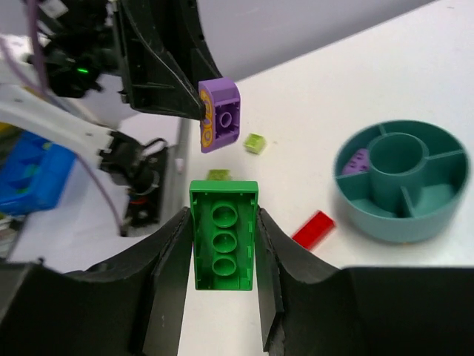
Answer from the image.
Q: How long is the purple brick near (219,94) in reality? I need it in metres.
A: Roughly 0.058 m at its longest.
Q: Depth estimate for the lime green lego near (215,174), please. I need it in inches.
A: It's 22.8 in away.
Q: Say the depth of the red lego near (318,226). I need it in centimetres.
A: Close to 43.3 cm.
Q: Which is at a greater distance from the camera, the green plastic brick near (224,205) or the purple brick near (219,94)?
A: The purple brick, it's more distant.
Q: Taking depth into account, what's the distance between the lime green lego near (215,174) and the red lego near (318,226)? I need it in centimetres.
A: It comes to 23.5 cm.
